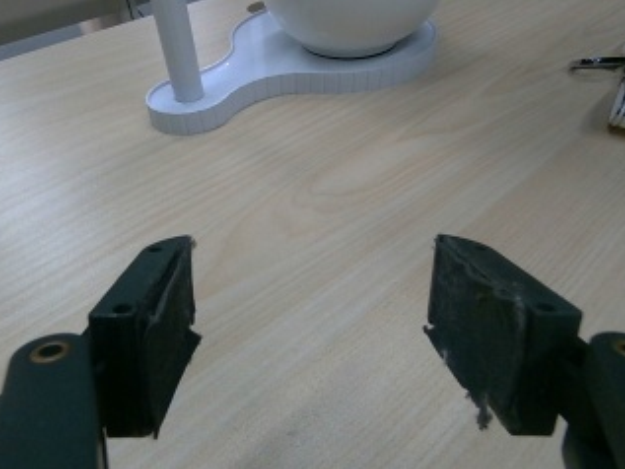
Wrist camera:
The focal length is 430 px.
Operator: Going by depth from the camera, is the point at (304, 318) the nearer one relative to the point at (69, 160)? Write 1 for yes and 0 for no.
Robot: 1
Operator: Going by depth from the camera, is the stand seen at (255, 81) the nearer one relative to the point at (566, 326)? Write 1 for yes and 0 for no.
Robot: 0
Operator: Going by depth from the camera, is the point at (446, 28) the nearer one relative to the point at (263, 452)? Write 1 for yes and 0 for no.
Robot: 0
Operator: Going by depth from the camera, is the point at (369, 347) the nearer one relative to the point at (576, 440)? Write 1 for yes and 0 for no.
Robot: 0
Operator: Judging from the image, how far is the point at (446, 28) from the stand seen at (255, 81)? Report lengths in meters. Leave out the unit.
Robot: 0.204
